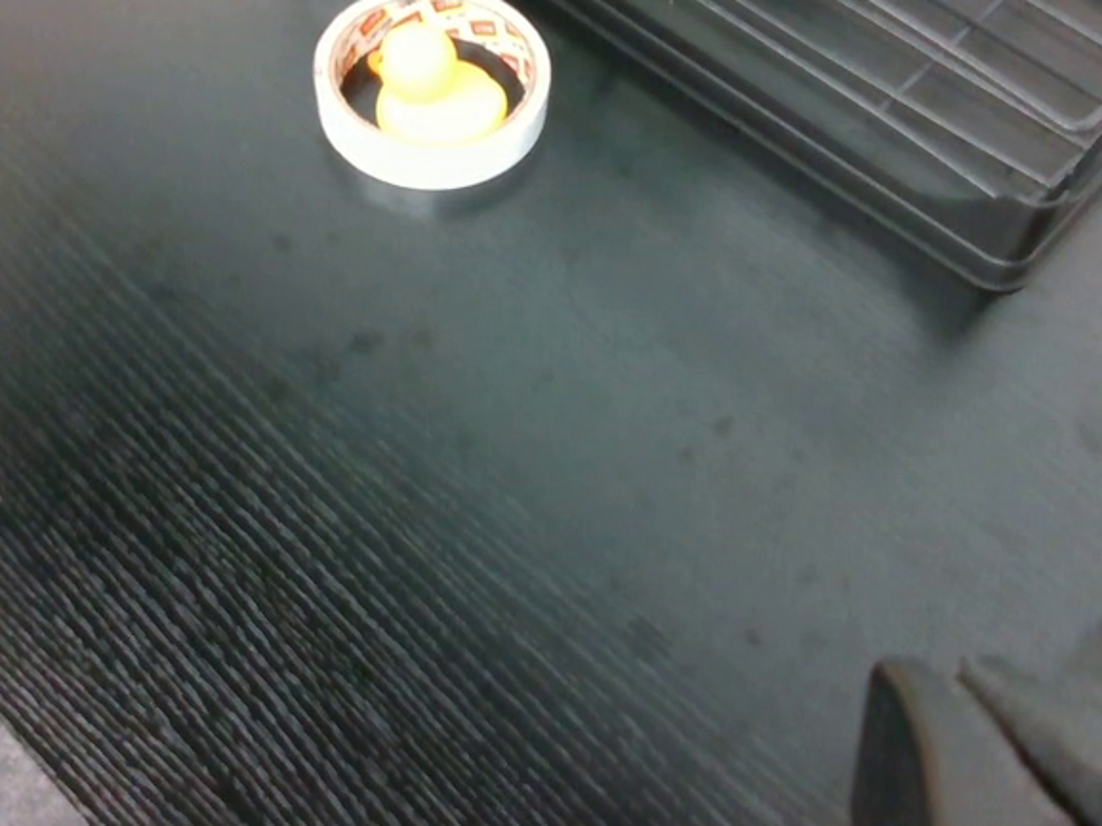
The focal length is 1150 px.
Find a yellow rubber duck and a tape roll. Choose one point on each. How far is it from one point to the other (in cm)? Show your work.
Yellow rubber duck: pixel (437, 100), depth ≈ 43.9 cm
Tape roll: pixel (469, 14), depth ≈ 47.7 cm
Gap in the image plane ≈ 4.7 cm
Depth gap = 47.7 - 43.9 = 3.8 cm
Total distance = √(gap in the image plane² + depth gap²) = √(4.7² + 3.8²) = 6.0 cm
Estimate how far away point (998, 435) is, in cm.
41.3
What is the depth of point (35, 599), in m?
0.359
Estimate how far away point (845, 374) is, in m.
0.421
